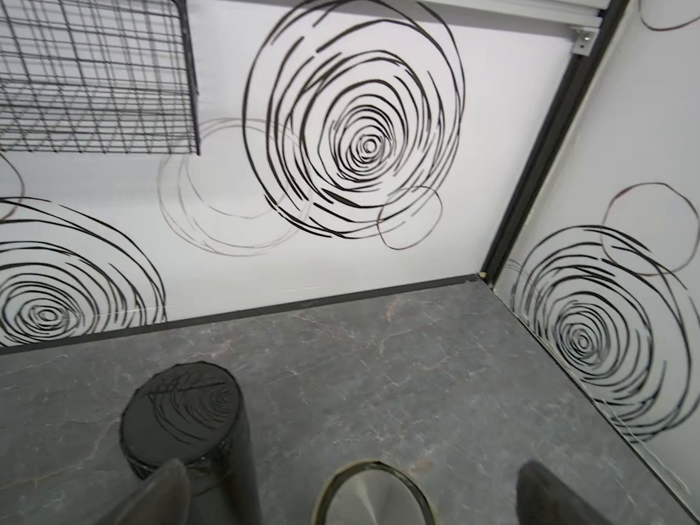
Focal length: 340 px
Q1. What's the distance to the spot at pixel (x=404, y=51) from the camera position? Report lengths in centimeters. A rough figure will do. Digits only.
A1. 44

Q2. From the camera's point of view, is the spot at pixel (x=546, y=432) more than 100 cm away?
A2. No

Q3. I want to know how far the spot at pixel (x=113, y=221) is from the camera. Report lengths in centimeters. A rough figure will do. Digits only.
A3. 45

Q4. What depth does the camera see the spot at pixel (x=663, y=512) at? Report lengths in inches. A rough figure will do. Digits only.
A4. 15

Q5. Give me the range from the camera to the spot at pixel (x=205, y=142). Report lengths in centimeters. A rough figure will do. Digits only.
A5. 43

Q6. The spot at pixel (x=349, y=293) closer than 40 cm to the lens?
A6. No

